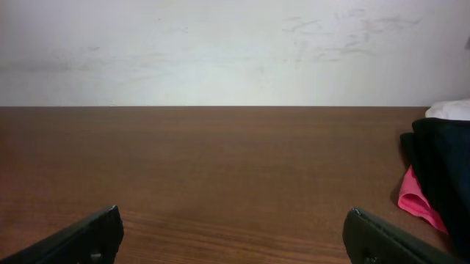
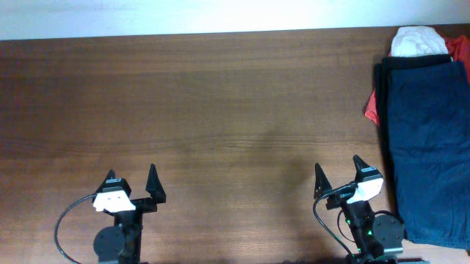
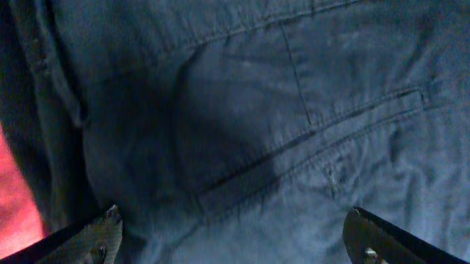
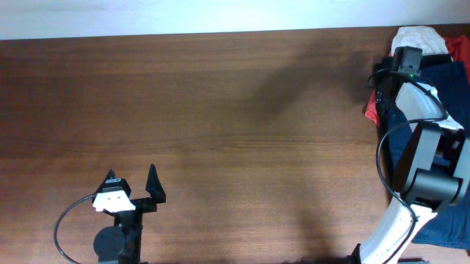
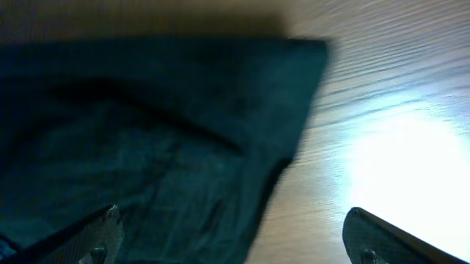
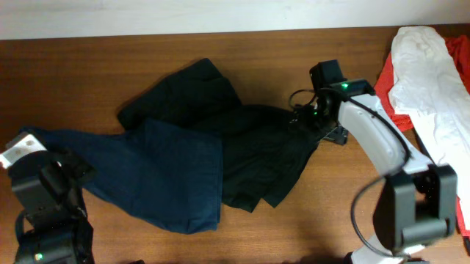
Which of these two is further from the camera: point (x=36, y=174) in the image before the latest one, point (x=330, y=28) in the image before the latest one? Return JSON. {"result": "point (x=36, y=174) in the image before the latest one"}
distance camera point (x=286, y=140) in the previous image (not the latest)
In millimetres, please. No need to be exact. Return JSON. {"result_mm": 181}
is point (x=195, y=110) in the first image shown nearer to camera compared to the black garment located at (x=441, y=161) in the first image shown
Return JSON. {"result": false}
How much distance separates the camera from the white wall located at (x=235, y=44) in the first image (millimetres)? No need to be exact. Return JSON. {"result_mm": 573}
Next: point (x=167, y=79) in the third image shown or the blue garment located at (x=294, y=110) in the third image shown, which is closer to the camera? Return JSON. {"result": "point (x=167, y=79) in the third image shown"}
